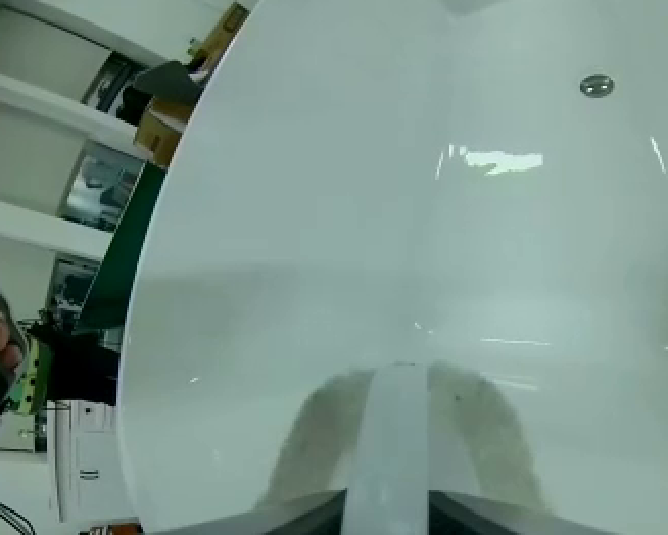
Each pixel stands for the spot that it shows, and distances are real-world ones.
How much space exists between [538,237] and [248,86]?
20.36 inches

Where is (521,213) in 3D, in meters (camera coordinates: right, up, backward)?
(0.321, 0.109, -0.488)

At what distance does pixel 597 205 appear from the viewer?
39.5cm

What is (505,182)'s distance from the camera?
53.4 cm

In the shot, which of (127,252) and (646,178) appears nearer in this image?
(646,178)

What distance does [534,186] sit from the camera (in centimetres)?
48.9

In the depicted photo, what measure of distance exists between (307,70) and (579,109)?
502mm

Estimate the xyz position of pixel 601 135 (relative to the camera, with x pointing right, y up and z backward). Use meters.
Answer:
(0.446, 0.262, -0.422)

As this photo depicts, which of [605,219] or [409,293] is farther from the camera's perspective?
[409,293]

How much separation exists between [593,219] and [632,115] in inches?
8.98

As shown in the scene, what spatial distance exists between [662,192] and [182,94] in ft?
8.081

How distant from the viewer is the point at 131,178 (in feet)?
8.894

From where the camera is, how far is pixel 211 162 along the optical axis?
1.437 feet

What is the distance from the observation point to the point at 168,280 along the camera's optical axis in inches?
15.51

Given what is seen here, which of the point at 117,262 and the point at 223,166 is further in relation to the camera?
the point at 117,262

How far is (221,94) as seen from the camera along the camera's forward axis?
448mm

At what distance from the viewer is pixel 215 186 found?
1.451ft

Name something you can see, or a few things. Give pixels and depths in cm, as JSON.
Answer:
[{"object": "drain", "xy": [599, 88], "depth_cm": 44.8}]
